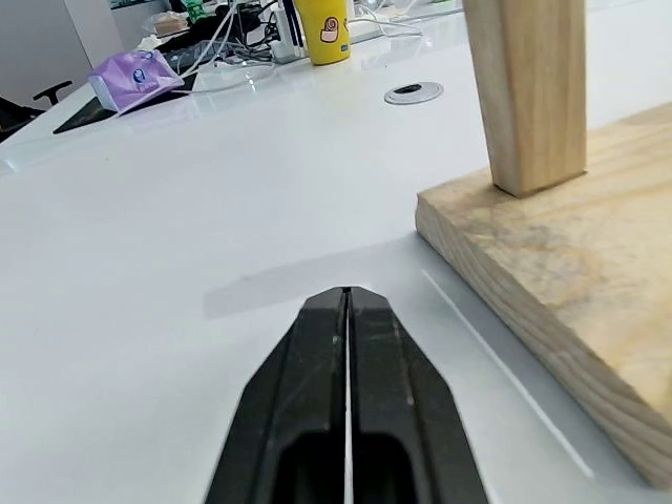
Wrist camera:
Input: Depth comparison between the spot at (551, 165) and the spot at (427, 104): which is farther?
Output: spot at (427, 104)
Input: Depth comparison between the spot at (483, 218) and the spot at (495, 393): which is farther?
Output: spot at (483, 218)
Input: Depth comparison between the spot at (27, 134) and the spot at (310, 227): which is farther?
Output: spot at (27, 134)
Input: How far into the scene is the spot at (521, 40), counting from the camera in centimeters? Leave out the unit.
Output: 10.7
Input: Please estimate how far the spot at (427, 104) lies from the spot at (310, 227). Report lengths in centimeters. Leave out the unit.
Output: 19.8
Input: Using depth, how far is the spot at (483, 218) from the spot at (27, 134) in centimeters? Leave out the unit.
Output: 80.5
